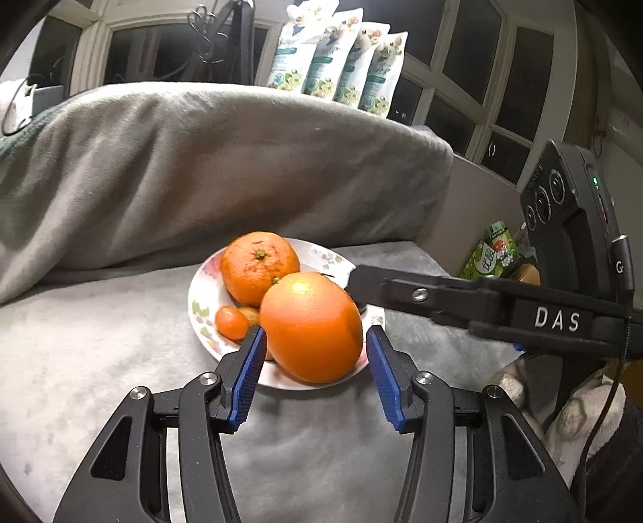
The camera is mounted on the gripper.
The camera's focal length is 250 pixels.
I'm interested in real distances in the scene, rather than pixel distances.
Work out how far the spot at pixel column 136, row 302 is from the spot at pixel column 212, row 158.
around 6.3 inches
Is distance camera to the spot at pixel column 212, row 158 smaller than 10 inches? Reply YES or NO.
YES
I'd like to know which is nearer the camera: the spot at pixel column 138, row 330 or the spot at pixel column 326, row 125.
the spot at pixel column 138, row 330
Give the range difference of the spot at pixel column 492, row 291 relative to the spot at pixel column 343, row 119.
around -6.7 inches
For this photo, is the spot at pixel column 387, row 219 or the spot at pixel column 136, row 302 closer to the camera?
the spot at pixel column 136, row 302
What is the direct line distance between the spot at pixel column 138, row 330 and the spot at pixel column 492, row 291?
around 9.9 inches
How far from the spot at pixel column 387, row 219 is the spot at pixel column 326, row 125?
around 7.3 inches
